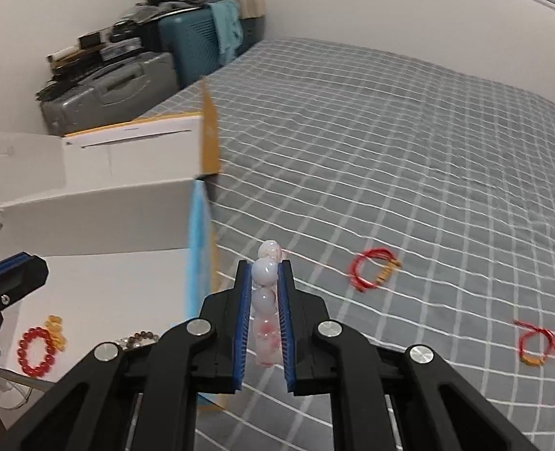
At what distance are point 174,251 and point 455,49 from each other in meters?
1.121

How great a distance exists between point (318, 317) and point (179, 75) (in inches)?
41.28

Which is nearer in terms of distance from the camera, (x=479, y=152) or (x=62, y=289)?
(x=62, y=289)

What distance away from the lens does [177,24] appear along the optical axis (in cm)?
78.9

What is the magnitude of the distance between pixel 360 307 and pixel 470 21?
1063mm

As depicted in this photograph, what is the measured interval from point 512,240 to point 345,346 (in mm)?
507

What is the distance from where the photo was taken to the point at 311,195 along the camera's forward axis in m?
0.493

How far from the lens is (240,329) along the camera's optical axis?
7.9cm

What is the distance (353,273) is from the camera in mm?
367

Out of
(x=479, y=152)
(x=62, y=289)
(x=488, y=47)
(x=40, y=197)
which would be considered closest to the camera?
(x=40, y=197)

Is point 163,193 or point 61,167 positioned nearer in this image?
point 163,193

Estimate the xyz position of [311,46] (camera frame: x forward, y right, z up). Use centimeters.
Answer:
(100.7, 13.8, 69.1)

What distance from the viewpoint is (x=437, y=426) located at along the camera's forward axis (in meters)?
0.043

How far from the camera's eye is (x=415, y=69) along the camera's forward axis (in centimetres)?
85.8

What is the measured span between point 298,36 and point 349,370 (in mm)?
1318

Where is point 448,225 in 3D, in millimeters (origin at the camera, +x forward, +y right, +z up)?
(430, 279, -6)

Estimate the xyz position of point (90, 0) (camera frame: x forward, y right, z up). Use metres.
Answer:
(0.652, -0.649, 0.762)

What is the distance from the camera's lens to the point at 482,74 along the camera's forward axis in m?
0.809

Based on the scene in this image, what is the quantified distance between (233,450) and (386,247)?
0.322 m

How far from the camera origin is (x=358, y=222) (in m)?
0.442

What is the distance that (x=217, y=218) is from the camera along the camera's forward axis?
0.452m

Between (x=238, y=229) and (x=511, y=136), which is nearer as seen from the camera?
(x=238, y=229)

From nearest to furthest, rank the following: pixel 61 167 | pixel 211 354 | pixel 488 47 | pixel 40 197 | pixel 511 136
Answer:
pixel 211 354 < pixel 40 197 < pixel 61 167 < pixel 511 136 < pixel 488 47
